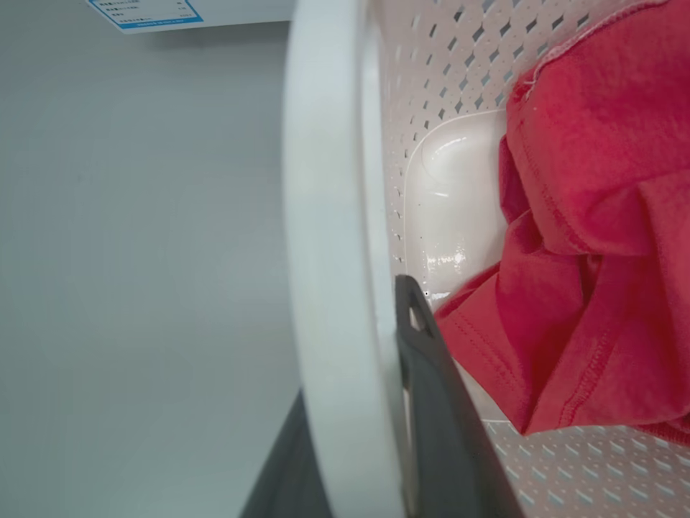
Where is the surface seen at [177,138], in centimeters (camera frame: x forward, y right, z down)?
(32.2, -14.5, -10.5)

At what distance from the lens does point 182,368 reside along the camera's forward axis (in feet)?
1.031

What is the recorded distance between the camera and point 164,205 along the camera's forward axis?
0.322 m

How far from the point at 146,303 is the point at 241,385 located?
0.359 feet

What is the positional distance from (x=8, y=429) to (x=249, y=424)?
23.2cm

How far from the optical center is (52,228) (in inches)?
12.90

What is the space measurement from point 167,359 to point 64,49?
289 millimetres

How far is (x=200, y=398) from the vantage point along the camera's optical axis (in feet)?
1.028

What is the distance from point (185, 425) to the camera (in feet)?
1.026

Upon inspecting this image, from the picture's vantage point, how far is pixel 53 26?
0.325 m

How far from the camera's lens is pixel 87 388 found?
32.2cm

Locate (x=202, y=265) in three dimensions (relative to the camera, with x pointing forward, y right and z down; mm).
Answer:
(318, -123, 6)

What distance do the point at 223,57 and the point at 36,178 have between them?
19.8cm

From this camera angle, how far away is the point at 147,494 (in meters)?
0.313

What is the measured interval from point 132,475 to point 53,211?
0.805 feet

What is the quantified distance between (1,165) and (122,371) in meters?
0.215

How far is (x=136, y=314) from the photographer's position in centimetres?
31.9

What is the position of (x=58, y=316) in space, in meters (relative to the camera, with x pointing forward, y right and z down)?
(0.326, -0.255, 0.051)
